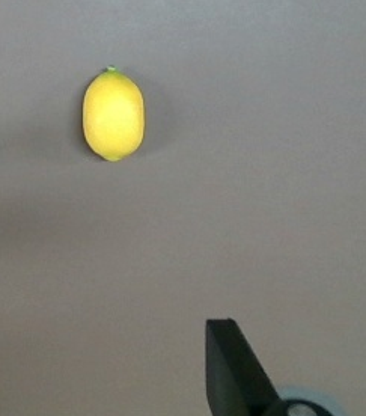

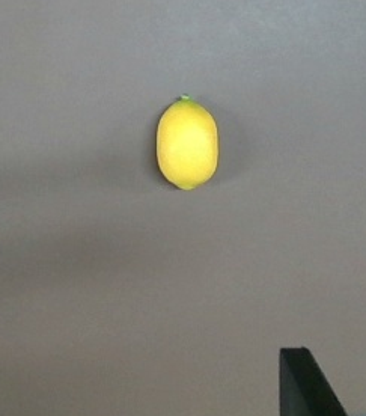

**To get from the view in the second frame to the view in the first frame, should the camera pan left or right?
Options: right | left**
right

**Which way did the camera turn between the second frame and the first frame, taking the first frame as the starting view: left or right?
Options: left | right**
left

